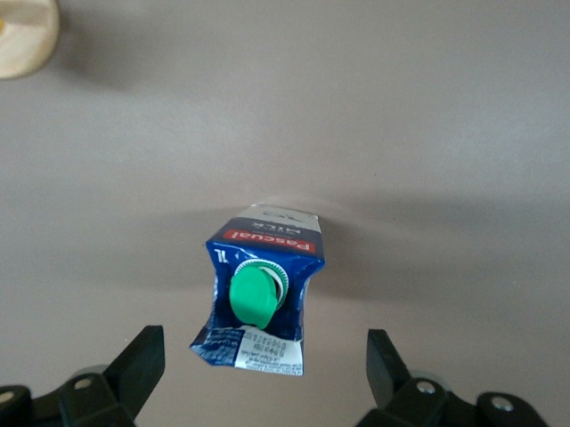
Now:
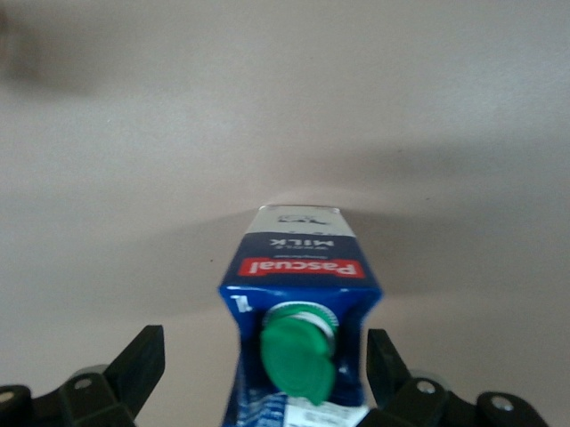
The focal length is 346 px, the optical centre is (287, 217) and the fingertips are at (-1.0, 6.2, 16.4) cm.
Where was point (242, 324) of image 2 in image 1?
[219, 270]
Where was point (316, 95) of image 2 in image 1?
[312, 119]
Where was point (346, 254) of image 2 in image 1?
[308, 239]
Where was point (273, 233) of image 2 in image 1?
[256, 219]
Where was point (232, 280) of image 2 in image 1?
[216, 239]
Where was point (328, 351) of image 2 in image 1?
[278, 297]
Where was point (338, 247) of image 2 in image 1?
[304, 234]
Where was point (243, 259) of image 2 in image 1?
[228, 229]
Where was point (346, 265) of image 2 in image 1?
[304, 244]
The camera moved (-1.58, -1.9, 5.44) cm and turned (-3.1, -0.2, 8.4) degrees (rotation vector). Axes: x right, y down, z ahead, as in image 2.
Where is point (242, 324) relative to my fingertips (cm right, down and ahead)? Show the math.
Match in image 1: (219, 270)
Lens distortion: small
Corrected for the turn = (219, 270) rotated by (3.1, 0.2, -8.4) degrees = (228, 260)
Shift in y = 260 - 324 = -64 px
Pixels from centre = 260 - 217 = 43 px
Depth = (focal length * move down - pixels from centre * move ahead) / shift = (346 * (-1.9) - 43 * 5.44) / (-64) = (-657.4 - 233.92) / (-64) = -891.32 / (-64) = 13.9 cm
Right of the camera = (x - centre x) * depth / focal length = (242 - 287) * 13.9 / 346 = -1.8 cm
Down from the camera = (y - centre y) * depth / focal length = (324 - 217) * 13.9 / 346 = 4.3 cm
Offset = (right, down, depth) - fingertips = (-1.8, 4.3, 13.9) - (-1.0, 6.2, 16.4) = (-0.8, -1.9, -2.5) cm
If I closed now, would that point be between the fingertips? no
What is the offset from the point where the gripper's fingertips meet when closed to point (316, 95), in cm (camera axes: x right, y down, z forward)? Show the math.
Match in image 1: (312, 119)
Lens distortion: small
Corrected for the turn = (312, 119) rotated by (3.1, 0.2, -8.4) degrees = (297, 96)
Shift in x = 297 - 316 = -19 px
Pixels from centre = 297 - 287 = 10 px
Depth = (focal length * move right - pixels from centre * move ahead) / shift = (346 * (-1.58) - 10 * 5.44) / (-19) = (-546.68 - 54.4) / (-19) = -601.08 / (-19) = 31.6 cm
Right of the camera = (x - centre x) * depth / focal length = (316 - 287) * 31.6 / 346 = 2.6 cm
Down from the camera = (y - centre y) * depth / focal length = (95 - 217) * 31.6 / 346 = -11.1 cm
Offset = (right, down, depth) - fingertips = (2.6, -11.1, 31.6) - (-1.0, 6.2, 16.4) = (3.6, -17.3, 15.2) cm
If I closed now, would that point be between the fingertips? no
